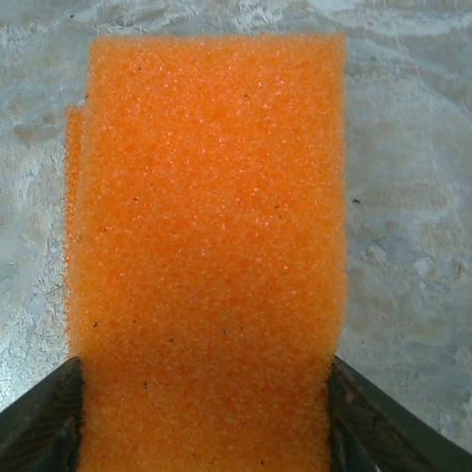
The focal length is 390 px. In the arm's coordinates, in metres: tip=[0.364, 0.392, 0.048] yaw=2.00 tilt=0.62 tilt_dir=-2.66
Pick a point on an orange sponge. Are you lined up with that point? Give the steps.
Orange sponge: at (206, 206)
Spot straight below the gripper: (203, 377)
Gap right in the picture: about 0.000 m
Gap up in the picture: about 0.042 m
Picture right, in the arm's axes = (cos(yaw), sin(yaw)) = (cos(2.00), sin(2.00)) = (-0.416, 0.909)
Picture up, in the arm's axes = (-sin(yaw), cos(yaw)) = (-0.909, -0.416)
Move = gap right * picture right + gap up * picture up = 0.000 * (-0.416, 0.909) + 0.042 * (-0.909, -0.416) = (-0.038, -0.017) m
Target = tip + move = (0.364, 0.392) + (-0.038, -0.017) = (0.326, 0.375) m
Length of the move = sqrt((-0.038)^2 + (-0.017)^2) = 0.042 m
Lined up (within 0.02 m)? 0.042 >= 0.02, so no
